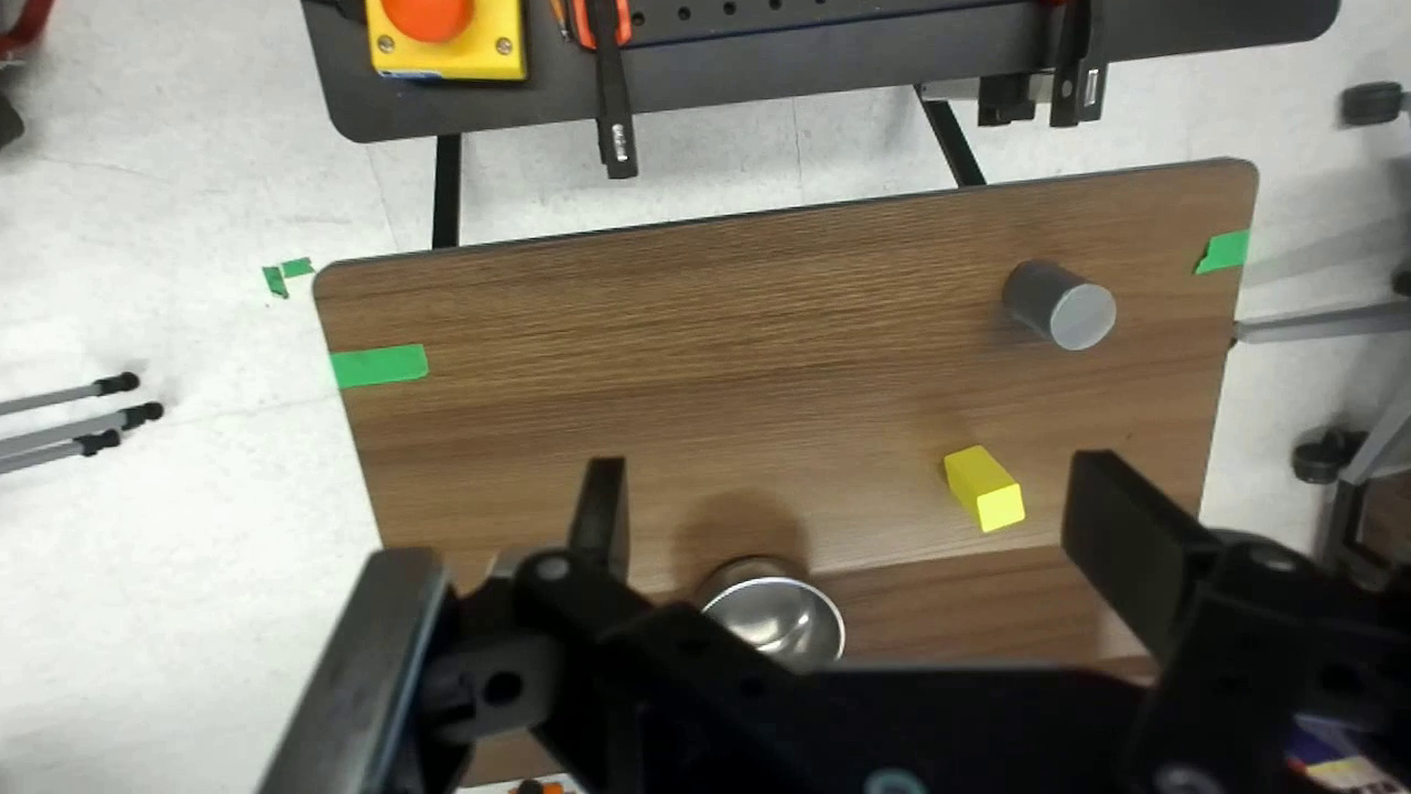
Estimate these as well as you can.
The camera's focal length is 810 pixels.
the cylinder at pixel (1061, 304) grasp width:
4.4 cm
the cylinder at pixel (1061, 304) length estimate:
7.4 cm
